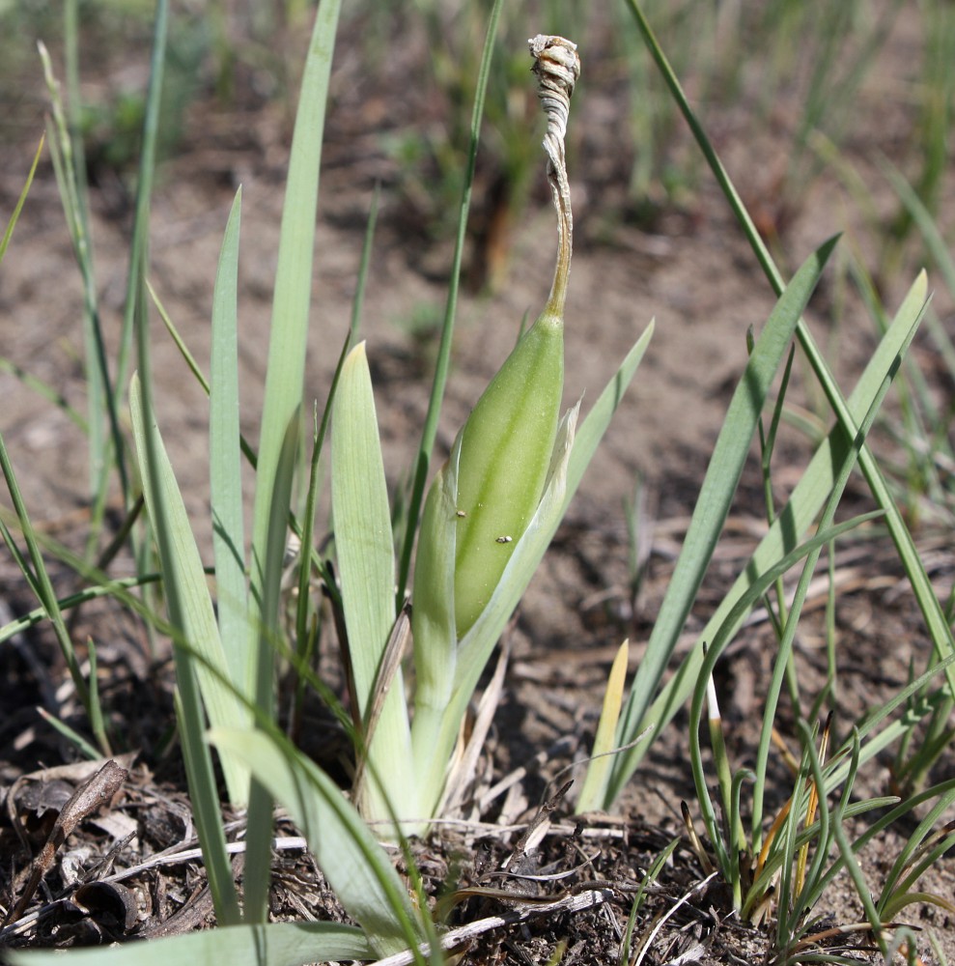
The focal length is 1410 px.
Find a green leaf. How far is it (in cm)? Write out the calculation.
Pixel: (711, 509)
Opposite edges: (595, 807), (834, 239)
Size in the image = sqrt((834 - 595)**2 + (807 - 239)**2) = 616 px
Physical size ~ 9.8 cm
Depth = focal length * physical size / size in the image = 1410 * 9.8 / 616 = 22.4 cm
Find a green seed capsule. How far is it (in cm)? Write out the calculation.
Pixel: (499, 426)
Opposite edges: (427, 701), (572, 44)
Size in the image = sqrt((572 - 427)**2 + (701 - 44)**2) = 673 px
Physical size ~ 10.0 cm
Depth = focal length * physical size / size in the image = 1410 * 10.0 / 673 = 21.0 cm
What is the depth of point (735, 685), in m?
0.29
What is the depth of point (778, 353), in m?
0.22
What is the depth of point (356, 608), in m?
0.22
